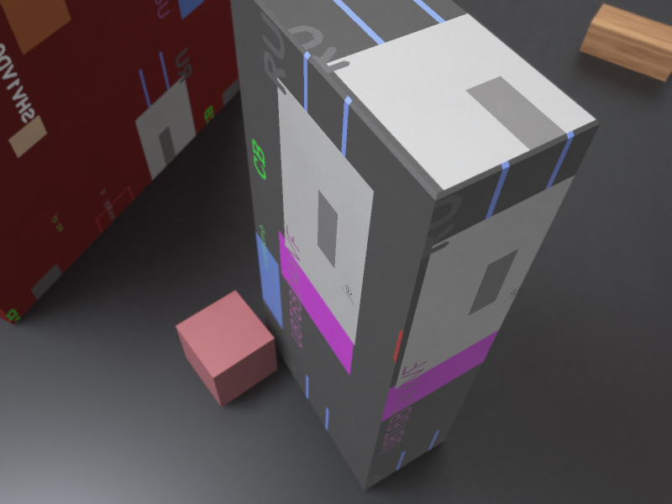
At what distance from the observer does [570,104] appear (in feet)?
0.416

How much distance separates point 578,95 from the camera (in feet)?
1.336

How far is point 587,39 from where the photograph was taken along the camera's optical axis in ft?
1.402

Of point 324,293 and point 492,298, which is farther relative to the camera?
point 324,293

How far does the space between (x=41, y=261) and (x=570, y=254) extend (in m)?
0.262

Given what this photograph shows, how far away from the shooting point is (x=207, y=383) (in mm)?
272

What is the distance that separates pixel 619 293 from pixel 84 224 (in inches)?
10.57

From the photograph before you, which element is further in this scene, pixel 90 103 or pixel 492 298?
pixel 90 103

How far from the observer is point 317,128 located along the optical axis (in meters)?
0.144

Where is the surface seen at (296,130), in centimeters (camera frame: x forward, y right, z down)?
(15.7, -1.0, -3.0)

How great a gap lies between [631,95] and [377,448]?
1.019 ft

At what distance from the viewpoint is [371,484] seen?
9.99 inches

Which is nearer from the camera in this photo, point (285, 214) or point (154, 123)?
point (285, 214)

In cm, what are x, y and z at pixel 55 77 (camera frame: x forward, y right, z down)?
(25.7, -11.4, -7.1)

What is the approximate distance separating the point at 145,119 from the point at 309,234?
0.179 metres

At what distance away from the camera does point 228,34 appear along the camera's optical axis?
36.0 cm

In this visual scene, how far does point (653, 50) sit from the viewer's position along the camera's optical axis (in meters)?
0.409
